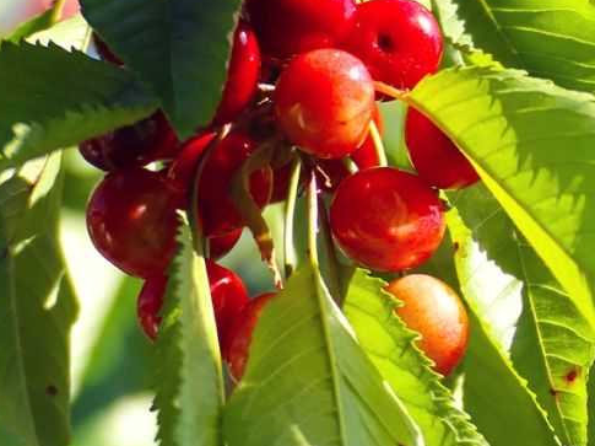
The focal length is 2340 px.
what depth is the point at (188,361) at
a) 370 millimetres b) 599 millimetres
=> a)
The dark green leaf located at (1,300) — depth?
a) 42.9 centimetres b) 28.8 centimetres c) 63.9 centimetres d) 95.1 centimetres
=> a)
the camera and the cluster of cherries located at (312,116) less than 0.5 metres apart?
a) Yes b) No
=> a)
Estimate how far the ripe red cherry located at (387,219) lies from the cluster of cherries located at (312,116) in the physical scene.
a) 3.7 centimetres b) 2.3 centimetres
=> b)
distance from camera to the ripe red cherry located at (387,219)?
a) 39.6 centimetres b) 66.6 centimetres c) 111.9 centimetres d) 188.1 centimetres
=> a)
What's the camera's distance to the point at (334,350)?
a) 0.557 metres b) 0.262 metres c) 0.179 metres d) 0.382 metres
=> d)
